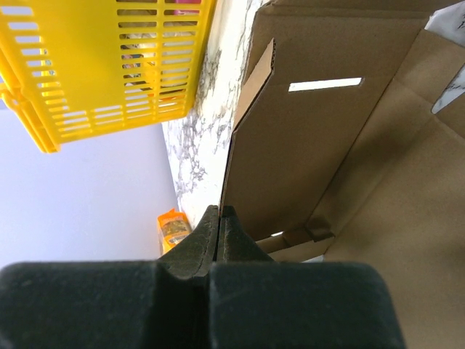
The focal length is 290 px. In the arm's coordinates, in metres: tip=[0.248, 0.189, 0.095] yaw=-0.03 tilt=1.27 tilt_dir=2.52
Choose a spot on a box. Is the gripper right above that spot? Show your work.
Box: pixel (352, 170)
Going straight down, the gripper lands at: (349, 192)
Offset right in the image ~ 0.002 m
Offset up in the image ~ 0.015 m
Image right, in the arm's axes = (cos(yaw), sin(yaw)) = (cos(-0.03), sin(-0.03)) = (1.000, -0.030)
Image up, in the arm's axes = (-sin(yaw), cos(yaw)) = (0.030, 1.000)
Move = offset right * image right + offset up * image up = 0.002 * (1.000, -0.030) + 0.015 * (0.030, 1.000) = (0.002, 0.015) m
New position = tip + move = (0.248, 0.189) + (0.002, 0.015) = (0.250, 0.204) m
Distance to move = sqrt(0.002**2 + 0.015**2) = 0.015 m
Lined up (within 0.02 m)? 0.015 < 0.02, so yes
